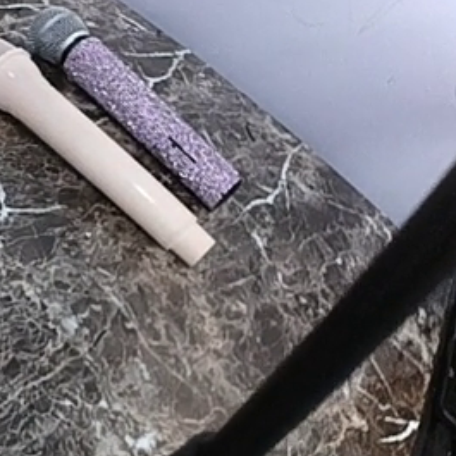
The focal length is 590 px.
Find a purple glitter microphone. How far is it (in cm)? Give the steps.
Position in the image: (62, 38)
Edge pixels: (119, 122), (149, 88)
Size in the image = √((149 − 119)² + (122 − 88)²) = 45 px
Real size ≈ 3.7 cm
Depth = focal length × real size / size in the image = 590 × 3.7 / 45 = 48.5 cm
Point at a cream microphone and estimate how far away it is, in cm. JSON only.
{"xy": [4, 76], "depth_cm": 39.0}
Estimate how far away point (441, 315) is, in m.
0.57
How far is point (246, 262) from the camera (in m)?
0.46
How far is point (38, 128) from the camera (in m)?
0.40
